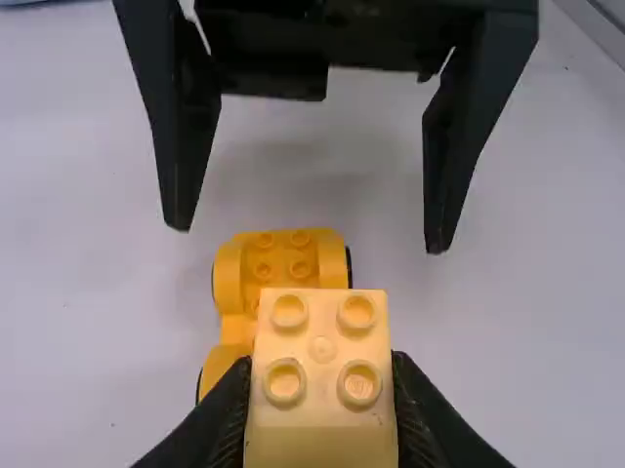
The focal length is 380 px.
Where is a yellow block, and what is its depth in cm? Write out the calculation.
Position in the image: (322, 409)
Edges: (252, 378), (392, 378)
Span in the image = 392 - 252 = 140 px
True span ≈ 3.1 cm
Depth = focal length * true span / span in the image = 380 * 3.1 / 140 = 8.4 cm
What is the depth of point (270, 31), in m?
0.146
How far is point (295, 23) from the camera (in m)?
0.139
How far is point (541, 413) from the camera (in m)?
0.150
